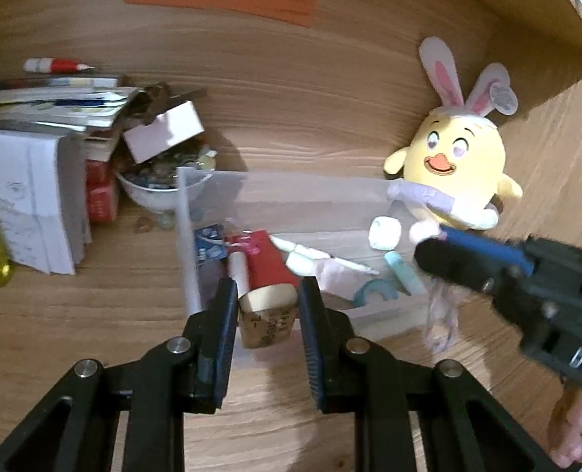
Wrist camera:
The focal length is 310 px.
Prompt: Depth to the yellow bunny-eared plush at (453, 170), please. Tell me briefly.
Response: 35.7cm.

Prompt: Tell me how far into the scene the point at (354, 181) sits, measured from the camera. Tell me briefly.
Response: Close to 32.7cm.

Prompt: Does the point at (523, 235) lie farther from the camera than the point at (310, 442)?
Response: yes

Prompt: Let me know the depth of the point at (263, 343). Tell me briefly.
Response: Estimated at 12.6cm.

Prompt: nearer the camera? the point at (66, 205) or the point at (150, 55)
Tell me briefly.
Response: Looks like the point at (66, 205).

Prompt: What's the distance between the point at (263, 343) and the yellow bunny-eared plush at (453, 170)? Tell me briefly.
Response: Somewhere around 34.6cm.

Prompt: What distance separates the point at (114, 323) from the camera? Answer in a sentence.
Response: I'd estimate 21.1cm.

